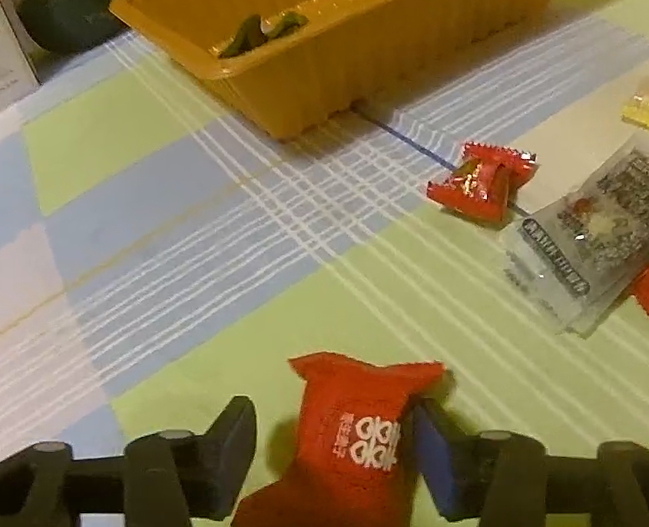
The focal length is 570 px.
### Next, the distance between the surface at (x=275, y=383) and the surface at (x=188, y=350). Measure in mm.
40 mm

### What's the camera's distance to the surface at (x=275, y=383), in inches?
7.6 in

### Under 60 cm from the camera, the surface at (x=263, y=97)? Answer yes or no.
Yes

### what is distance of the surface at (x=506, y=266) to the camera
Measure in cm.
20.6 cm

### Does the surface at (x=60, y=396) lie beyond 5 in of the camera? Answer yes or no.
Yes

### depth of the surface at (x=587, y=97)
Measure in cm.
26.2 cm

